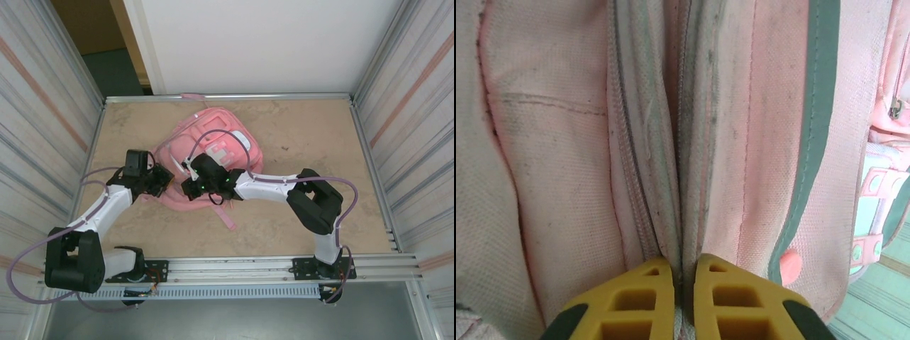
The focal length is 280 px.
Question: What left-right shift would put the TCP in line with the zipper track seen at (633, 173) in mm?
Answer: left by 15mm

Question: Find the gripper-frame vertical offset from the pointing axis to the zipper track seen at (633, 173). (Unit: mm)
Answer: up by 34mm

